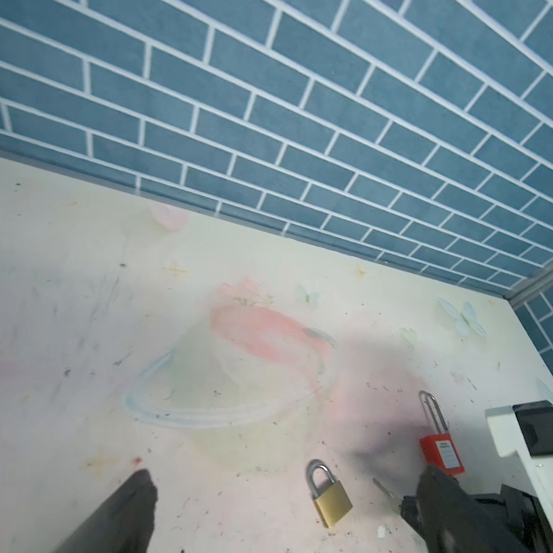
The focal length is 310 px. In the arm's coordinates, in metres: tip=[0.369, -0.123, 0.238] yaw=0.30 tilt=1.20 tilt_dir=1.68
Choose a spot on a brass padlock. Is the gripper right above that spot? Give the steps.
Brass padlock: at (331, 500)
Where the gripper would land: (160, 543)
Error right in the picture: about 0.159 m
Error up in the picture: about 0.034 m
Picture right, in the arm's axes = (cos(yaw), sin(yaw)) = (cos(0.30), sin(0.30)) = (0.955, 0.296)
Picture up, in the arm's axes = (-sin(yaw), cos(yaw)) = (-0.296, 0.955)
Move = error right * picture right + error up * picture up = 0.159 * (0.955, 0.296) + 0.034 * (-0.296, 0.955) = (0.142, 0.080) m
Goal = tip + move = (0.369, -0.123) + (0.142, 0.080) = (0.511, -0.043) m
Length of the move = sqrt(0.142^2 + 0.080^2) = 0.163 m
Lined up (within 0.02 m)? 0.163 >= 0.02, so no
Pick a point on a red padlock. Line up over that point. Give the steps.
Red padlock: at (438, 448)
Where the gripper would land: (160, 543)
Error right in the picture: about 0.318 m
Error up in the picture: about 0.094 m
Picture right, in the arm's axes = (cos(yaw), sin(yaw)) = (cos(0.30), sin(0.30)) = (0.955, 0.296)
Picture up, in the arm's axes = (-sin(yaw), cos(yaw)) = (-0.296, 0.955)
Move = error right * picture right + error up * picture up = 0.318 * (0.955, 0.296) + 0.094 * (-0.296, 0.955) = (0.276, 0.184) m
Goal = tip + move = (0.369, -0.123) + (0.276, 0.184) = (0.645, 0.061) m
Length of the move = sqrt(0.276^2 + 0.184^2) = 0.332 m
Already lined up (within 0.02 m)? 0.332 >= 0.02, so no
